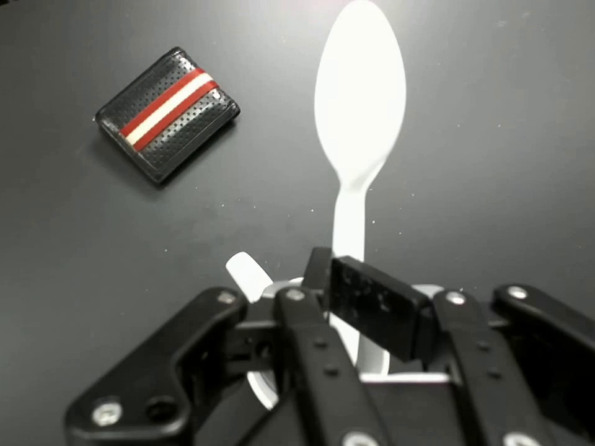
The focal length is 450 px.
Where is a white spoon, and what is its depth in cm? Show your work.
Position in the image: (360, 84)
Edge pixels: (316, 125), (398, 134)
Size in the image = sqrt((398 - 316)^2 + (134 - 125)^2) = 82 px
Real size ≈ 3.4 cm
Distance from the camera = focal length * real size / size in the image = 450 * 3.4 / 82 = 18.7 cm
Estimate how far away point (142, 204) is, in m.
0.416
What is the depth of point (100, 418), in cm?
8.3
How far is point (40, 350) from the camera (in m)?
0.385
